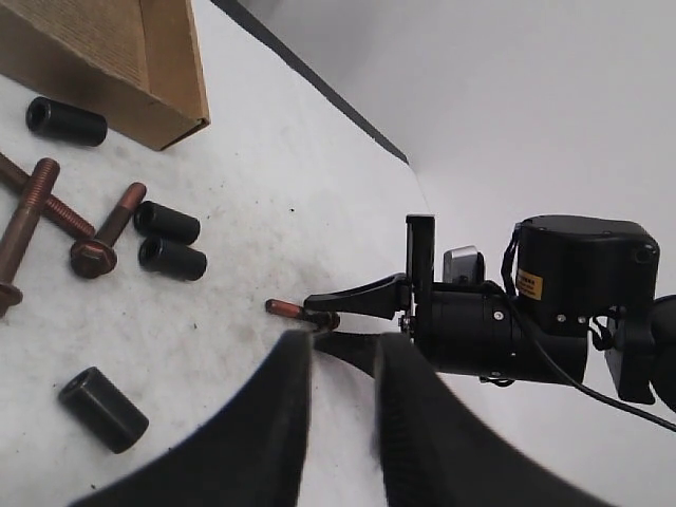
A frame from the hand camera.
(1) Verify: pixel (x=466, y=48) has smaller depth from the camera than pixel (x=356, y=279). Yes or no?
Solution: no
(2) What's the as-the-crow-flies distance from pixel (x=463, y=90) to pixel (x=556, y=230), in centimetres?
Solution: 64.0cm
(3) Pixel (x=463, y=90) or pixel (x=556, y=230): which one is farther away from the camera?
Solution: pixel (x=463, y=90)
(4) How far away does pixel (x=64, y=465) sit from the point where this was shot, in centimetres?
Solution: 19.9cm
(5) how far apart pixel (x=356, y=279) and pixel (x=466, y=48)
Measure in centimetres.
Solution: 58.8cm
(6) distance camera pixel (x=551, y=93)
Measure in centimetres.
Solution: 81.5cm
